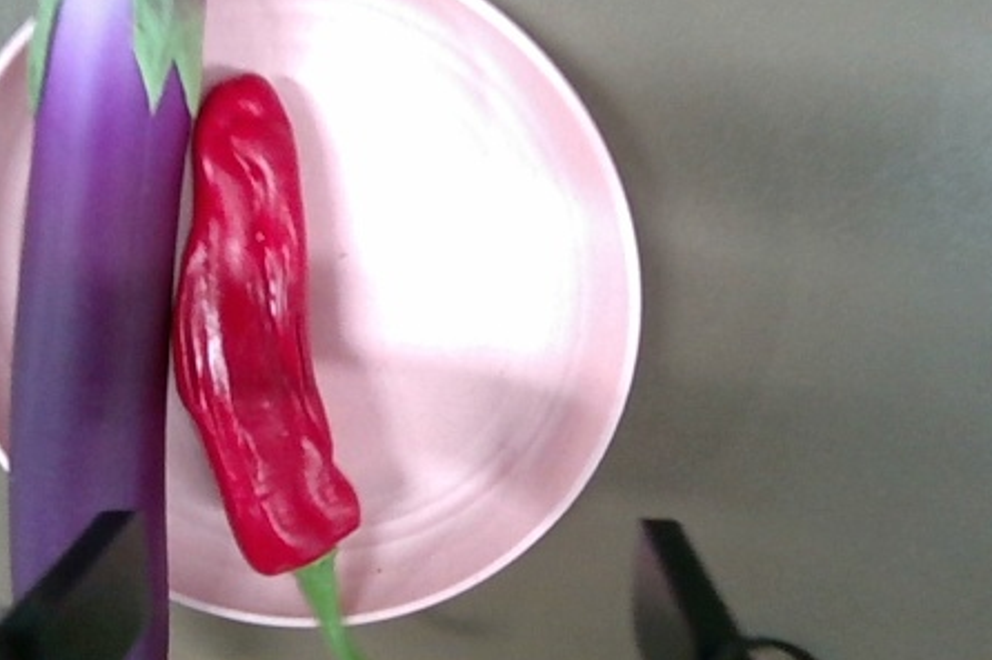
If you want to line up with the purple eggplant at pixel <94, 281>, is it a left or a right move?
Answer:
Left.
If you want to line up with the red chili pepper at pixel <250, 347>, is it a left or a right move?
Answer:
Left.
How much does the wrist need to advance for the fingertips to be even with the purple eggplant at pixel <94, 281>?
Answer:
43 mm.
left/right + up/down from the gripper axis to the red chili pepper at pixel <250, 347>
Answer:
Left: 41 mm, up: 30 mm.
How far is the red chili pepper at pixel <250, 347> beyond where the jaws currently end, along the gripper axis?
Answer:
63 mm.
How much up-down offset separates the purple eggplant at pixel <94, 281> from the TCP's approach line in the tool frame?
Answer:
Up: 50 mm.
